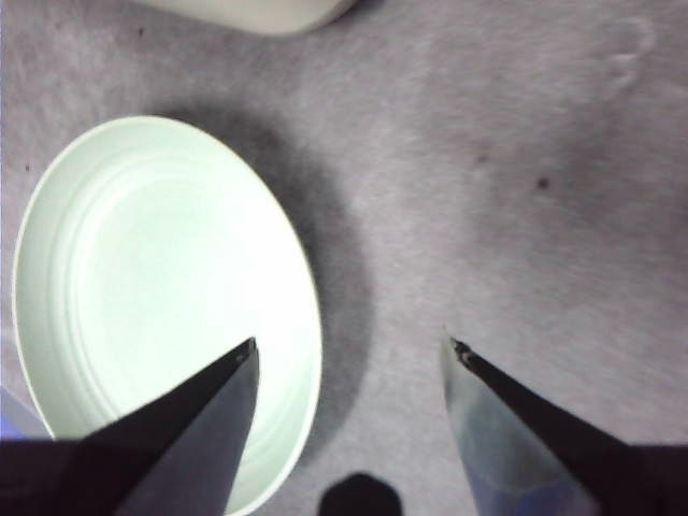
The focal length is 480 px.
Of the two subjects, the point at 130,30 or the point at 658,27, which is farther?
the point at 130,30

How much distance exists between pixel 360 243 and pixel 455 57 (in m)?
0.084

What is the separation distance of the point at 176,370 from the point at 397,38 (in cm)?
19.7

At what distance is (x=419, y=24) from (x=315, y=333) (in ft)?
0.433

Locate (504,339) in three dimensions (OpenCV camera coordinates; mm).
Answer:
(60, 33, 191)

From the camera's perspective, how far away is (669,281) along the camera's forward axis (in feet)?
0.551

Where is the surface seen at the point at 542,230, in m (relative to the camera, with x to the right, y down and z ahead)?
(0.071, -0.010, 0.182)

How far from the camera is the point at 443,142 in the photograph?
7.67 inches

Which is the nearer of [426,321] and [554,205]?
[554,205]

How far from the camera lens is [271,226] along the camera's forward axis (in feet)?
0.720

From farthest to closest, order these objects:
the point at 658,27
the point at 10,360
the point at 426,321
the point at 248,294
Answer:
the point at 10,360
the point at 248,294
the point at 426,321
the point at 658,27

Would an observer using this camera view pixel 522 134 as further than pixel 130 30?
No

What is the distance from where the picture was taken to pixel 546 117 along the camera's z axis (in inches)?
7.04

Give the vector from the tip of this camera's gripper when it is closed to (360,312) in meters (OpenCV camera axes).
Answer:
(0.004, -0.001, 0.083)

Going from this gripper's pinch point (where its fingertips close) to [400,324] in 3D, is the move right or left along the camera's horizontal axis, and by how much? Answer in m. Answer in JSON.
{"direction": "right", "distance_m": 0.021}

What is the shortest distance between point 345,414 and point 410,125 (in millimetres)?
133

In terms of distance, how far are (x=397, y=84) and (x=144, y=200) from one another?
14.9 cm

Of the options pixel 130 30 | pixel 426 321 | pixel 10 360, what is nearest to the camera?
pixel 426 321

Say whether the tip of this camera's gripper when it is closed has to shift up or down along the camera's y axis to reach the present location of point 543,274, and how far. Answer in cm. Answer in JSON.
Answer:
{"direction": "up", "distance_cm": 1.9}

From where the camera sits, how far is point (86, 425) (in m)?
0.273

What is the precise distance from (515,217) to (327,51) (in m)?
0.109

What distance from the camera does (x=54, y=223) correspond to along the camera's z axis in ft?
0.872

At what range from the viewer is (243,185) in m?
0.221

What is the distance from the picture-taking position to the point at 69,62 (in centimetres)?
28.4

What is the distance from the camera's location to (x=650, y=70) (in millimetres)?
165

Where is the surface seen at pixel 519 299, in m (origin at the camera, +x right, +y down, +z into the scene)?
(0.064, 0.017, 0.187)

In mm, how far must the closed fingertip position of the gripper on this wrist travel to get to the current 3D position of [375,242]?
84
